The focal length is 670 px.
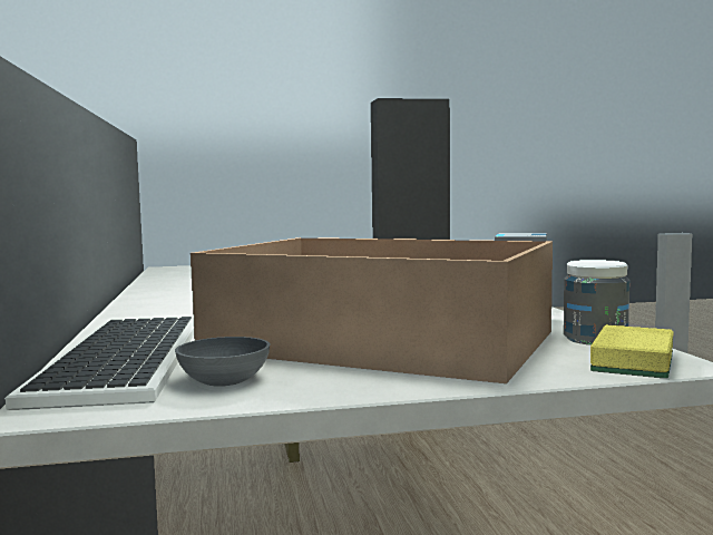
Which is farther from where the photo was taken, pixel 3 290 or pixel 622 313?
pixel 622 313

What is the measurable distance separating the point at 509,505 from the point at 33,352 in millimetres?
1775

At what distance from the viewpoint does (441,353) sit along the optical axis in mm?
682

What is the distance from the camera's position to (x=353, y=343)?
28.51 inches

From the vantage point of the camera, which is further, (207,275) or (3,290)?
(207,275)

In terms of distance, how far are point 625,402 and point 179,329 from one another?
53.6 cm

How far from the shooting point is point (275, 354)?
769 millimetres

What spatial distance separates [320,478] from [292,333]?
1.772m

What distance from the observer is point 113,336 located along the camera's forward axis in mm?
834

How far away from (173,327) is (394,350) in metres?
0.334

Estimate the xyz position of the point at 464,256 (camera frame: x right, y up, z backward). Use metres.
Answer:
(0.148, 0.015, -0.924)

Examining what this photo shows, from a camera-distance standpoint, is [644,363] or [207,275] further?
[207,275]

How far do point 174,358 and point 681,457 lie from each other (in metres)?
2.359

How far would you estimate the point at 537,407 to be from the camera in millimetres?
634

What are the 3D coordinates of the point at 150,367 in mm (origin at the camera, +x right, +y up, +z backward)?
(-207, -101, -679)

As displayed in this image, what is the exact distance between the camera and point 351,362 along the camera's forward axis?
728 mm

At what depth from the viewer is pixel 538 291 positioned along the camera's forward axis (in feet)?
2.613

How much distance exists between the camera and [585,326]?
80.6 centimetres

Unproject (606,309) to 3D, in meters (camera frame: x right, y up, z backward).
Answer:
(0.296, -0.049, -0.796)

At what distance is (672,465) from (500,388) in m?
2.159

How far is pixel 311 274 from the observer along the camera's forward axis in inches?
29.02
